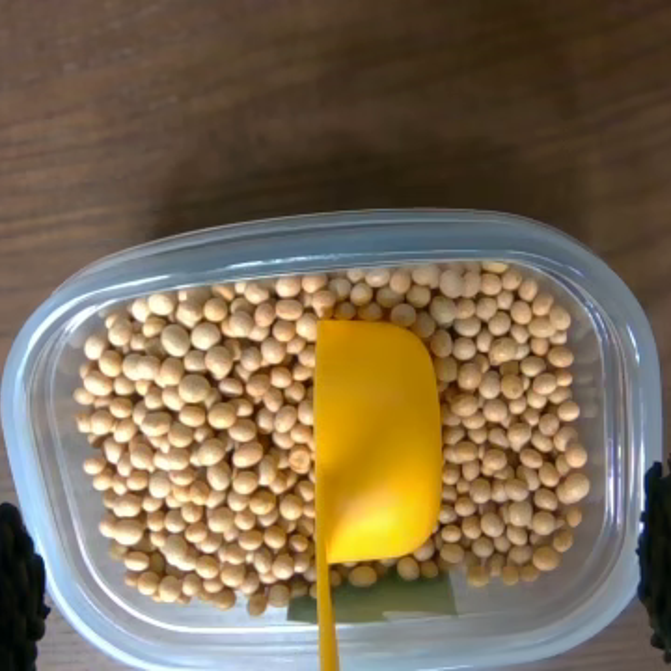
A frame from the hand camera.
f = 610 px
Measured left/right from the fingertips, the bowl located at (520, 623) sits 0.055m right.
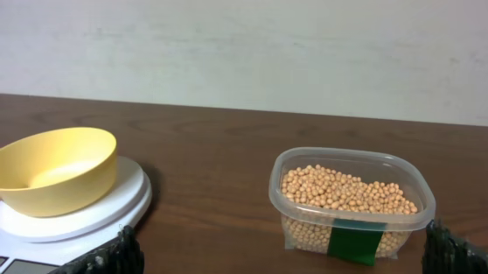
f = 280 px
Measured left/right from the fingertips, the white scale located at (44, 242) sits 0.222m left.
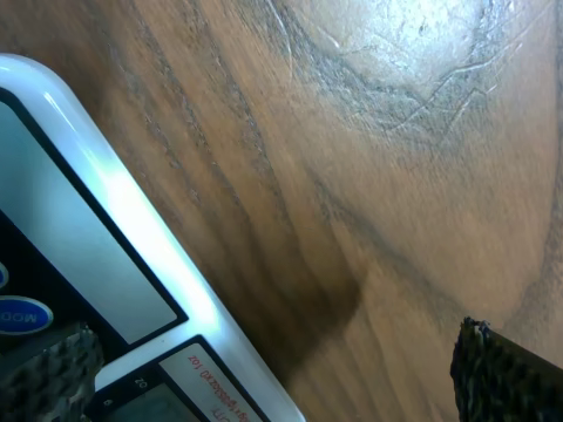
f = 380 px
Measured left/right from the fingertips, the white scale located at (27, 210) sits 0.053m left.
